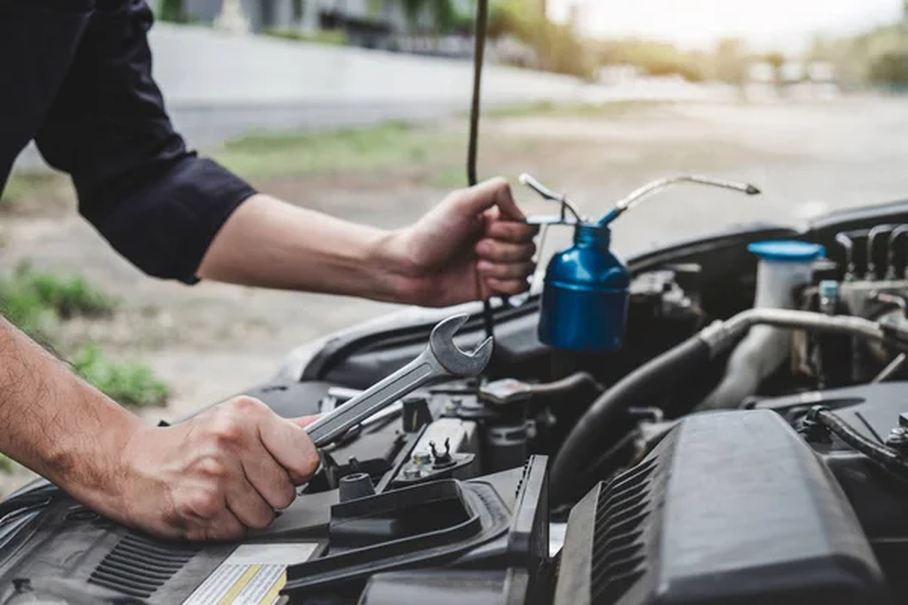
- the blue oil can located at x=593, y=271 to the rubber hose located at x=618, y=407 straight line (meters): 0.14
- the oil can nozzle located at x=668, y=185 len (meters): 0.15
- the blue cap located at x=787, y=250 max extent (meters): 0.08
